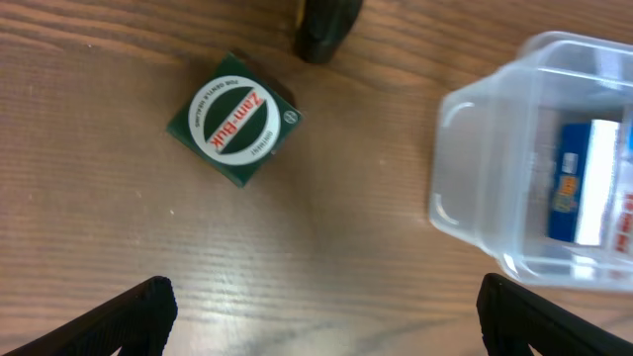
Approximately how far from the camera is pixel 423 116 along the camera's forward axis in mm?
257

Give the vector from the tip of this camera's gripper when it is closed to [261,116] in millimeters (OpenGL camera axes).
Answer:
(-36, 74, -111)

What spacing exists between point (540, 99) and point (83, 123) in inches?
13.71

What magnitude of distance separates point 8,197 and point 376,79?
0.860ft

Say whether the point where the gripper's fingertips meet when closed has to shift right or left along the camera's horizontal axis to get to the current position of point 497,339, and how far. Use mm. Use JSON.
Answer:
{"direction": "right", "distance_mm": 49}

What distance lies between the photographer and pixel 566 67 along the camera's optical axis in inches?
7.55

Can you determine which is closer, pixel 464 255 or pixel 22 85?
pixel 22 85

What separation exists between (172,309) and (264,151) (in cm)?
12.5

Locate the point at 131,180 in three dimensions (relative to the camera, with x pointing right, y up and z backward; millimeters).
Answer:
(-128, -1, -217)

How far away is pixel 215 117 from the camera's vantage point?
0.200 metres

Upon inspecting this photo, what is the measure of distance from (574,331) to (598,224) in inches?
10.29

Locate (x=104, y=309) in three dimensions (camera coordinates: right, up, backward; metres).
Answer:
(-0.049, -0.029, -0.072)

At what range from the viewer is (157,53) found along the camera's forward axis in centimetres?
21.7

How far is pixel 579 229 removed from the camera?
255mm

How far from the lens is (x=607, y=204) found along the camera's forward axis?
252 mm

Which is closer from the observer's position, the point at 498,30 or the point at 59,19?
the point at 59,19

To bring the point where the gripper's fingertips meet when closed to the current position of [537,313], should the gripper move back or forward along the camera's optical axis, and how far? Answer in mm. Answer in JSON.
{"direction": "back", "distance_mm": 26}

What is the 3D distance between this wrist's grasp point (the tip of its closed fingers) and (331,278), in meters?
0.158

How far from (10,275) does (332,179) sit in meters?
0.222

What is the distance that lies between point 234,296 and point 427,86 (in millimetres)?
219

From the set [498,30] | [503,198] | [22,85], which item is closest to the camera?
[503,198]

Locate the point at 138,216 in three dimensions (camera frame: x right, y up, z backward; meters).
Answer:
(-0.124, -0.025, -0.219)

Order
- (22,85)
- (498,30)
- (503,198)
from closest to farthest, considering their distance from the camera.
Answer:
(503,198)
(22,85)
(498,30)

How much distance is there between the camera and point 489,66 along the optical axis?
10.50 inches

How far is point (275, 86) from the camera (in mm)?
233

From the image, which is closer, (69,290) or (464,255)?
(69,290)

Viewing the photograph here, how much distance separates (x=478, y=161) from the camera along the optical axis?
205mm
